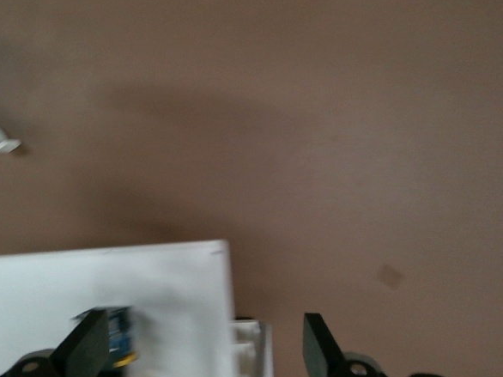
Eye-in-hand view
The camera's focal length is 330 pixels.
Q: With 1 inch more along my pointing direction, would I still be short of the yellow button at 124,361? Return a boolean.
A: True
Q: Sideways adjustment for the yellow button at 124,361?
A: Approximately 6.2 centimetres left.
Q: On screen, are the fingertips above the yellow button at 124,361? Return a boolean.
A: True.
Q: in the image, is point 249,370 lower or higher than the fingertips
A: Point 249,370 is lower in the image.
